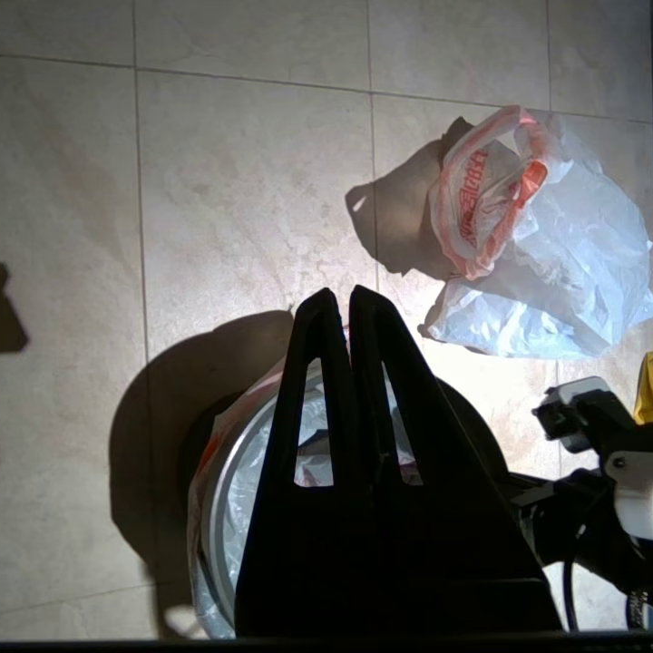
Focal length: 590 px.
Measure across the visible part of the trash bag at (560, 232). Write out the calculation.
Physical size: about 27.4 cm
Edges: (434, 227), (647, 237)
Apparent size = sqrt((647 - 434)^2 + (237 - 227)^2) = 213 px
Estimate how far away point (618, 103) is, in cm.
93.7
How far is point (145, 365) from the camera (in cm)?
71.2
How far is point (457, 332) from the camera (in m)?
0.789
